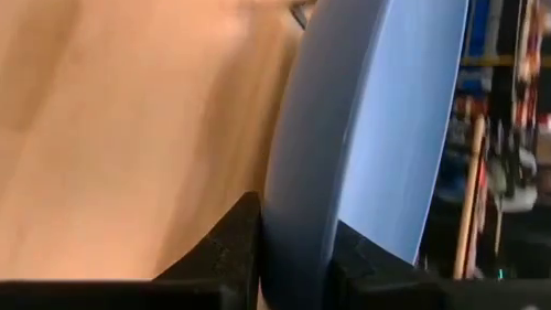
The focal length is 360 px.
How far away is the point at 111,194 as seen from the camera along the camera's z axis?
0.205 m

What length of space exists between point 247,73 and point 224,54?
0.108 feet

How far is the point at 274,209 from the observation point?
0.257ft

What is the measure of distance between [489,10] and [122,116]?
12.973 feet

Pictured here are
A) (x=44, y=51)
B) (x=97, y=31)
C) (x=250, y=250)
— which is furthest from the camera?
(x=97, y=31)

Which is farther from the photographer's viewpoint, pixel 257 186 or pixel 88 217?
pixel 257 186

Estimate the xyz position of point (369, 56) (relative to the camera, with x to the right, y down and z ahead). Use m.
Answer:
(0.018, -0.019, 0.070)

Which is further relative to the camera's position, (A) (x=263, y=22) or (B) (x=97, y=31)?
(A) (x=263, y=22)

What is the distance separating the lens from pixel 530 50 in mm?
3113

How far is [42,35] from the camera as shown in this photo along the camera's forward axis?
0.160m

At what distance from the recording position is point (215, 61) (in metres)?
0.265

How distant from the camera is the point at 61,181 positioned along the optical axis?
178 mm

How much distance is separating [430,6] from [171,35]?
0.497 feet

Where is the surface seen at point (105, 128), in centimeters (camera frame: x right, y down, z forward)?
(-9.7, -1.5, 19.5)

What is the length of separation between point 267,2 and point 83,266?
25.0 centimetres

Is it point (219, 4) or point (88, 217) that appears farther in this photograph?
point (219, 4)

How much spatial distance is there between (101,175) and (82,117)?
0.036 metres

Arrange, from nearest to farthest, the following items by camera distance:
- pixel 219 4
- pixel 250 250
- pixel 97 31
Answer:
pixel 250 250 < pixel 97 31 < pixel 219 4

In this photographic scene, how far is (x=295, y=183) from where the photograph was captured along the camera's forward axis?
0.243 ft

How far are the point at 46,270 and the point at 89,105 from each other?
3.54 inches

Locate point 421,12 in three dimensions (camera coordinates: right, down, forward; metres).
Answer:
(0.068, -0.067, 0.171)

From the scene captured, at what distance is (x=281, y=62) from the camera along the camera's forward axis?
34.3 centimetres

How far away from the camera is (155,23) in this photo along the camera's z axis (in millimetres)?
215
